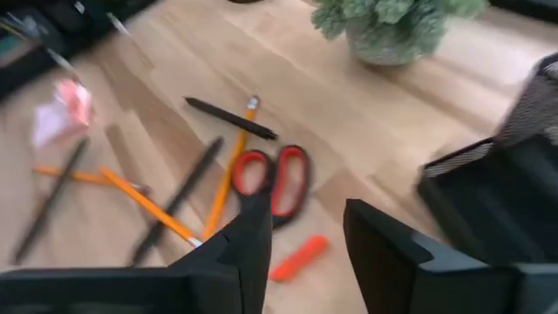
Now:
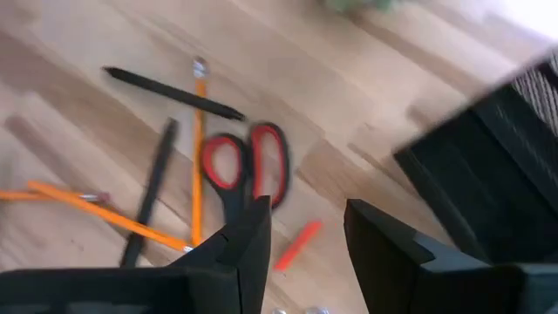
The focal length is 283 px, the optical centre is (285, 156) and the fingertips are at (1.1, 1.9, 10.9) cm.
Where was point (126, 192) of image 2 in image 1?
[166, 189]
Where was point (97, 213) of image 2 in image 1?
[137, 199]
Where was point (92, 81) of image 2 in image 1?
[174, 107]
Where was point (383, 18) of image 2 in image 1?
[417, 80]
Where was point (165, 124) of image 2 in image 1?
[213, 139]
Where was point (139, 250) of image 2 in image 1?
[153, 241]
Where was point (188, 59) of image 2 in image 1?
[247, 97]
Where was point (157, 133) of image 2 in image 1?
[204, 146]
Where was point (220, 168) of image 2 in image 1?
[246, 179]
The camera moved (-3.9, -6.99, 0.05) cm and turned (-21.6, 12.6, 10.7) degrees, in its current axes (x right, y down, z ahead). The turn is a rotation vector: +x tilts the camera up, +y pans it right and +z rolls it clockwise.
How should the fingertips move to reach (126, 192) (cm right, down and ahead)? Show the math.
In image 1: (166, 189)
Lens distortion: small
With the camera's turn undone = (166, 189) rotated by (21.6, -12.6, -10.7) degrees = (81, 110)
Shift in y = 110 - 192 = -82 px
Pixels from centre = 110 - 156 = -46 px
Depth = (focal length · move down - pixels from centre · move ahead) / shift = (283 · (-6.99) - (-46) · 0.05) / (-82) = (-1978.17 - (-2.3)) / (-82) = -1975.87 / (-82) = 24.1 cm
Right of the camera ≈ -13.7 cm
Down from the camera ≈ 3.1 cm
From the fingertips = (right, down, depth) - fingertips = (-13.7, 3.1, 24.1) - (1.1, 1.9, 10.9) = (-14.8, 1.2, 13.2) cm
Between the fingers? no
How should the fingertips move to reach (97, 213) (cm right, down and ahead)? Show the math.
In image 1: (137, 199)
Lens distortion: small
With the camera's turn undone = (137, 199) rotated by (21.6, -12.6, -10.7) degrees = (49, 127)
Shift in y = 127 - 213 = -86 px
Pixels from centre = 127 - 156 = -29 px
Depth = (focal length · move down - pixels from centre · move ahead) / shift = (283 · (-6.99) - (-29) · 0.05) / (-86) = (-1978.17 - (-1.45)) / (-86) = -1976.72 / (-86) = 23.0 cm
Right of the camera ≈ -15.5 cm
Down from the camera ≈ 4.7 cm
From the fingertips = (right, down, depth) - fingertips = (-15.5, 4.7, 23.0) - (1.1, 1.9, 10.9) = (-16.6, 2.8, 12.1) cm
Between the fingers? no
